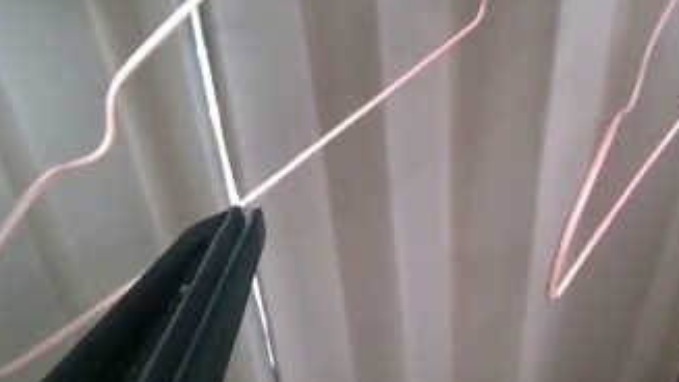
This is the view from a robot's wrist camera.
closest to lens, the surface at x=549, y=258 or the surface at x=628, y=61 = surface at x=628, y=61
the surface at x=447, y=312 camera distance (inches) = 43.4
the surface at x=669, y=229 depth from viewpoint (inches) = 39.6
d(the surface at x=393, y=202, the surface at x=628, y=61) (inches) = 14.6
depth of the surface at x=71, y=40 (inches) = 30.0
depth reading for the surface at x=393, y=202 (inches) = 36.3
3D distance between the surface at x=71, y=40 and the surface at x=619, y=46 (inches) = 25.6
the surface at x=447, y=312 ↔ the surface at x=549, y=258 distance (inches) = 7.5
